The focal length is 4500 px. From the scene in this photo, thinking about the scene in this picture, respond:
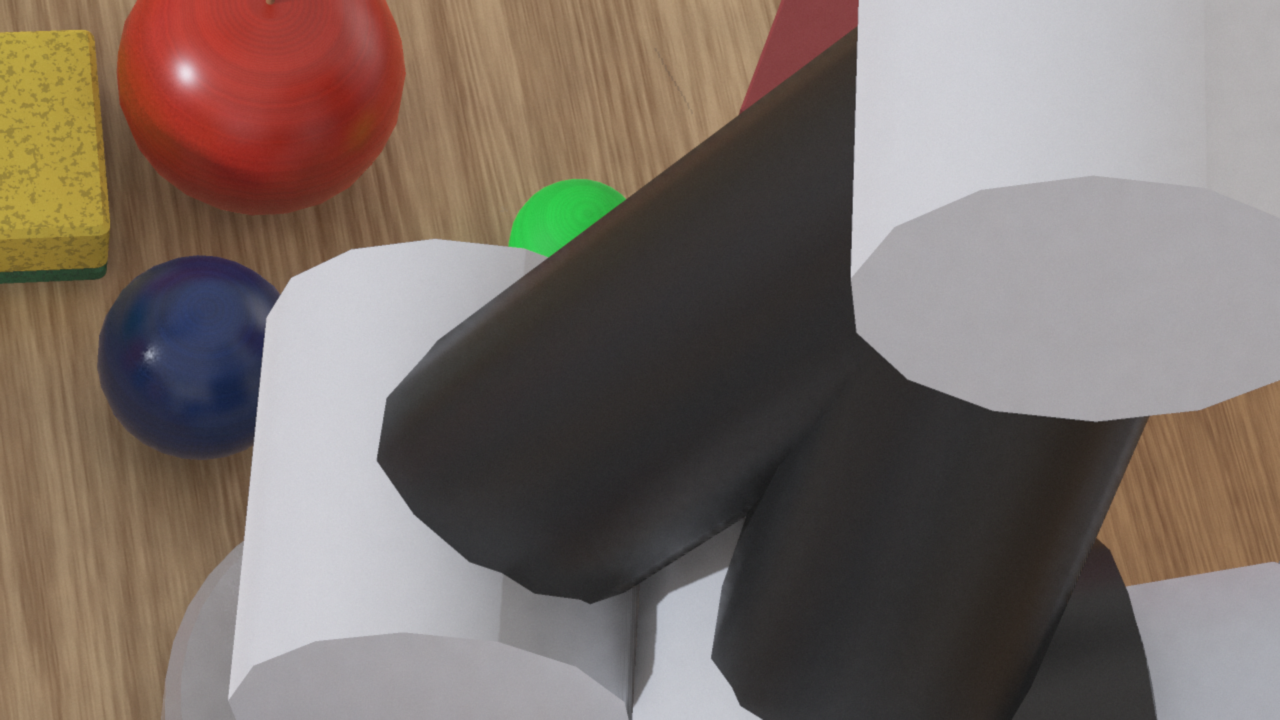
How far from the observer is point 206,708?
1.189m

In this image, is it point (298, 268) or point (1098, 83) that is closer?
point (1098, 83)

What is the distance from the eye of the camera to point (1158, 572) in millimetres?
2236

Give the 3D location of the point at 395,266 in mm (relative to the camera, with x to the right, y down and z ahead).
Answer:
(-59, -23, 1090)

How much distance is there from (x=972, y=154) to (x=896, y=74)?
0.033m

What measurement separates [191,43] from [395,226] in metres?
0.095

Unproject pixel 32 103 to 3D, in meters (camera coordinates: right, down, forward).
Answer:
(-0.172, -0.073, 1.277)

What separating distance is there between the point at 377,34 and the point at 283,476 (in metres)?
0.218

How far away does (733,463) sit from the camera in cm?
99.1

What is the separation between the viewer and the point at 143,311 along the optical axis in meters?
1.224

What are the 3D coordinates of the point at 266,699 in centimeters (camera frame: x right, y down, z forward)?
(-8.9, 8.1, 107.6)

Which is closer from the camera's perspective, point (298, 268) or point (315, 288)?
point (315, 288)

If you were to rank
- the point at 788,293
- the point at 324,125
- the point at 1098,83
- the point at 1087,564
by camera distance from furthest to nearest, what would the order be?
the point at 324,125 → the point at 1087,564 → the point at 788,293 → the point at 1098,83

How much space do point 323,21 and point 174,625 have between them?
0.565ft

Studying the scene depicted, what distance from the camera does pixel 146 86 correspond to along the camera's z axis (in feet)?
4.114

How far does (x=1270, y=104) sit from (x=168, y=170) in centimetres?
47.1

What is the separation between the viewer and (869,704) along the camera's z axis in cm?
100.7

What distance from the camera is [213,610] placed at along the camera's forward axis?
1.203m

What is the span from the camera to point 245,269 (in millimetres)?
1240

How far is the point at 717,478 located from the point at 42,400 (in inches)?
12.79

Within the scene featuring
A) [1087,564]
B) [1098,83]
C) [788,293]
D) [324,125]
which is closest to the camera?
[1098,83]

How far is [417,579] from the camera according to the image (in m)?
1.046
